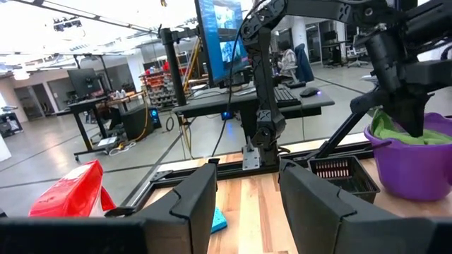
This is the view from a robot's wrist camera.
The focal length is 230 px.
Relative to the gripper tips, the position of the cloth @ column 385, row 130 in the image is higher.
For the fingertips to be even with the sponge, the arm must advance 28.5 centimeters.
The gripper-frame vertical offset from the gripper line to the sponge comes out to 29.1 centimeters down.
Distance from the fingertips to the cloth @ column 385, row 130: 43.3 centimeters.
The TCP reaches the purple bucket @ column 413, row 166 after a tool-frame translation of 31.1 centimeters right, 13.9 centimeters down and 25.2 centimeters forward.
